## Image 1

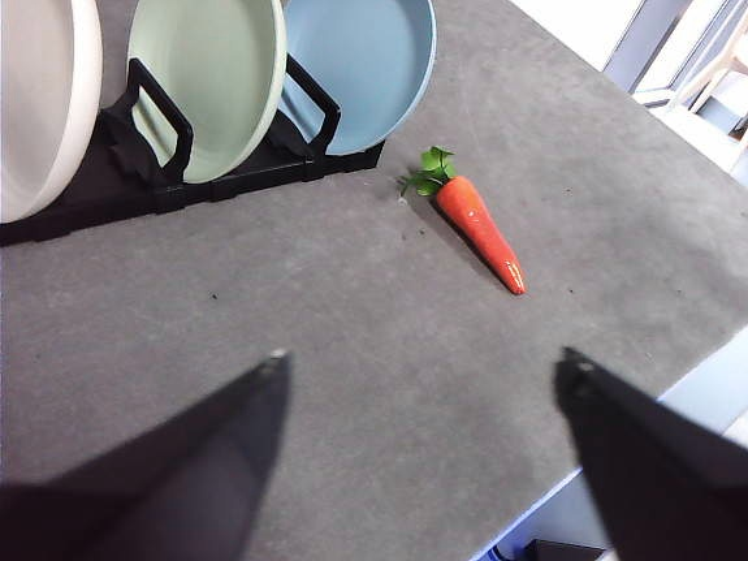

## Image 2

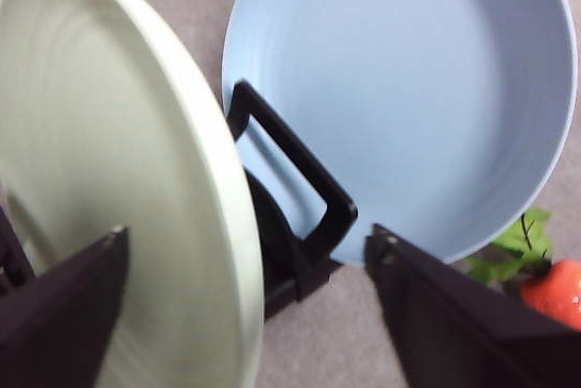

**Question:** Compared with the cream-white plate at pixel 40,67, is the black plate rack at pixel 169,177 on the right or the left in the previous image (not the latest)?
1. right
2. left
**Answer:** 1

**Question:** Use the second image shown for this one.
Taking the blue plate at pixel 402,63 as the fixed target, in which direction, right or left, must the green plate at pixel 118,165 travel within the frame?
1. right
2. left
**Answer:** 1

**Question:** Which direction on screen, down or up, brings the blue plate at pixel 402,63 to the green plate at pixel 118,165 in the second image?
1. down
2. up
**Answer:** 1

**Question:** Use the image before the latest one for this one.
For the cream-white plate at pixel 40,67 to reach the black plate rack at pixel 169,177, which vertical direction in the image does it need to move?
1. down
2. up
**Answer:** 1

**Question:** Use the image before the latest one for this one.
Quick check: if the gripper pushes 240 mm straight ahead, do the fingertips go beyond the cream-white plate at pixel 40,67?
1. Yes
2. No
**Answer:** 2

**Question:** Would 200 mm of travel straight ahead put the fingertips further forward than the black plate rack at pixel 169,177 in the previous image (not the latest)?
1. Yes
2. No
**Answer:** 2

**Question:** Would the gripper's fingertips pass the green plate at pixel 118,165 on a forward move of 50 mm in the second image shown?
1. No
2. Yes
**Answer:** 1

